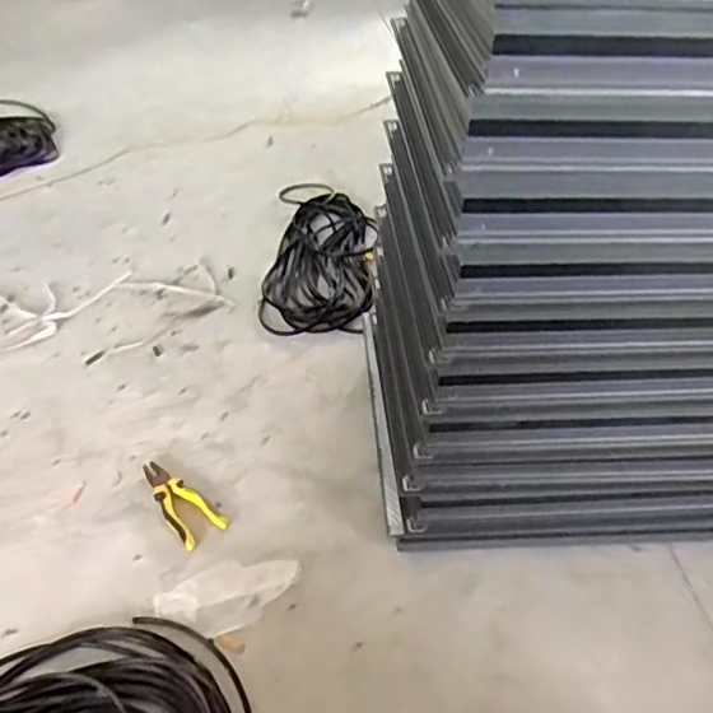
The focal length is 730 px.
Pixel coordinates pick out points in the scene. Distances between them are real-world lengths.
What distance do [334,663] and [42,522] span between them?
1.609 feet

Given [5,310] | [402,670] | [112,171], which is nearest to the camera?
[402,670]

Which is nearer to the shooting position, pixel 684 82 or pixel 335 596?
pixel 684 82

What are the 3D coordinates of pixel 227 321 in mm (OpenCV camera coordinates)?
(-264, -71, 1487)

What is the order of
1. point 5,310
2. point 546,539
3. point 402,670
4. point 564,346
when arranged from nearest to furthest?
point 564,346 < point 402,670 < point 546,539 < point 5,310

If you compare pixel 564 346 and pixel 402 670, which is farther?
pixel 402 670

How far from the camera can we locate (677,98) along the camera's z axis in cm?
72.2

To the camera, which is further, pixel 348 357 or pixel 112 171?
pixel 112 171

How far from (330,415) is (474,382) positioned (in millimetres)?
510

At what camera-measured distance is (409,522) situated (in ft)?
3.423

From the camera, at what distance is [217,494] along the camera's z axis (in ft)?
3.930

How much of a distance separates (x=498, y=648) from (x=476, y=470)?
262 millimetres

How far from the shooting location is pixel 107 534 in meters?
1.102

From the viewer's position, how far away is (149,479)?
3.871ft

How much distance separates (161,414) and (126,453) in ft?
0.366

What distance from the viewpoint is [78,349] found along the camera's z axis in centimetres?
139.6

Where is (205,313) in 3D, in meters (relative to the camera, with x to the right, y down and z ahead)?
(-0.312, -0.088, 1.509)

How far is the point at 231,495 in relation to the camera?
1201 mm

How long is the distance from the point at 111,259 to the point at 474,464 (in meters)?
1.063

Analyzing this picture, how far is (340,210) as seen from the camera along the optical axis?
1819mm

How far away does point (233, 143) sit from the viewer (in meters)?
2.125

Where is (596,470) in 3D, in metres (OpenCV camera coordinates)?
(0.338, 0.161, 1.027)

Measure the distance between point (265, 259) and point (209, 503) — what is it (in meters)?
0.693
